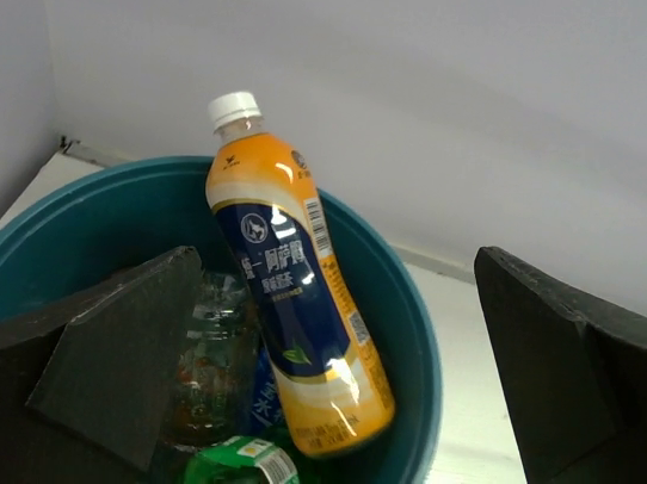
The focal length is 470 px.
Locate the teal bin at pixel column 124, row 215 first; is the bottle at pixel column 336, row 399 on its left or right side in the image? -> right
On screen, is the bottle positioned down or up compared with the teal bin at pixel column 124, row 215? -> down
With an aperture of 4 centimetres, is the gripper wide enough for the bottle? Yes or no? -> no
